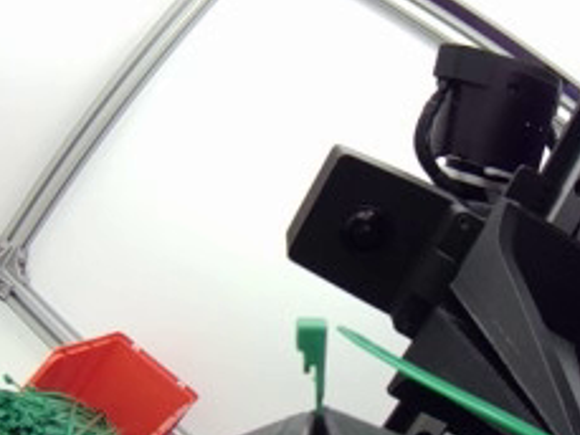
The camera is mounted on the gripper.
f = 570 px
1. Work out how far the surface at (x=505, y=259) is from the camera's viewpoint.
5.6 inches
2. Give me the depth of the surface at (x=79, y=56).
31.7 inches
3. what is distance of the surface at (x=528, y=304) to the camera
5.1 inches
4. Straight-line distance, the surface at (x=295, y=274) to the surface at (x=79, y=56)?
18.2 inches
5. Estimate how far from the lens the surface at (x=287, y=54) is.
35.1 inches
6. Please estimate how far the surface at (x=573, y=405) lies from the surface at (x=8, y=297).
36.6 inches
7. From where the camera is, is the surface at (x=573, y=405) the more distant one compared to the surface at (x=295, y=274)? (yes/no)
no
